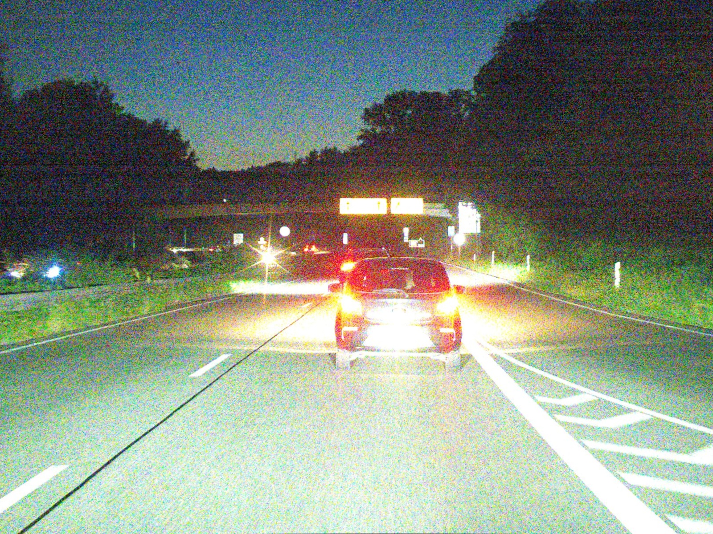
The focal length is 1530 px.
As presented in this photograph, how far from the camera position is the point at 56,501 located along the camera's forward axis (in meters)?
9.22

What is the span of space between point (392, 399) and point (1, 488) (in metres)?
6.82

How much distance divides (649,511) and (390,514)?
1591mm

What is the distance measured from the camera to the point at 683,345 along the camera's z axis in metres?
24.7

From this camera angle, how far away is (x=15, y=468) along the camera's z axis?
1066cm

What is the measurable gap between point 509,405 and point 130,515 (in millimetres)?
7347

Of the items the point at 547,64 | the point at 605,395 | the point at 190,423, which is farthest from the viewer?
the point at 547,64

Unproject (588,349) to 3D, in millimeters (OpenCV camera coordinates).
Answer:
(3658, 1285, 24019)

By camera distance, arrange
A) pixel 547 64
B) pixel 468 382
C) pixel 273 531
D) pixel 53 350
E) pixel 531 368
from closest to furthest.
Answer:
pixel 273 531
pixel 468 382
pixel 531 368
pixel 53 350
pixel 547 64

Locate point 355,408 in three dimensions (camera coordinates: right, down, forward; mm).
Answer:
(-7, 1404, 15277)

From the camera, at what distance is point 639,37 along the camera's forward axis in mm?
42470

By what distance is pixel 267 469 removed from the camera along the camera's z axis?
1080cm

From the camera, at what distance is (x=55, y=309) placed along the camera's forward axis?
2928cm

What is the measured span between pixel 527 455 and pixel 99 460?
126 inches

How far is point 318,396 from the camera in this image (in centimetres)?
1623

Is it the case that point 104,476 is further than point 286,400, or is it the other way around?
point 286,400

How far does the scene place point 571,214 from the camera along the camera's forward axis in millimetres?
77735

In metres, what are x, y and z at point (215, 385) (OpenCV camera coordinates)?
(-1.61, 1.34, 17.41)

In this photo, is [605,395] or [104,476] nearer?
[104,476]

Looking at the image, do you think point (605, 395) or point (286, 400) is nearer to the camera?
point (286, 400)

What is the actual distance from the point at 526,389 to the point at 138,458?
7.00 meters

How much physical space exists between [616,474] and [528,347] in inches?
542

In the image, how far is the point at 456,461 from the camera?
11.3 metres
